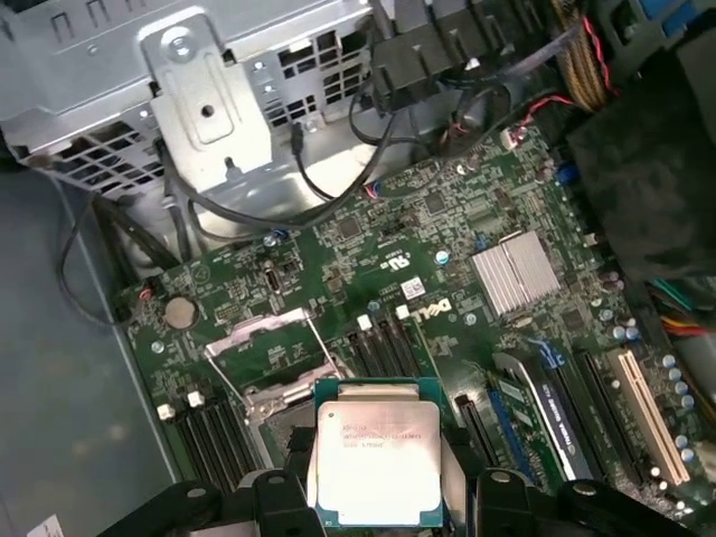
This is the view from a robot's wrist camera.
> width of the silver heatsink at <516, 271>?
0.044 m
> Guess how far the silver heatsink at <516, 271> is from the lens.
0.280 m
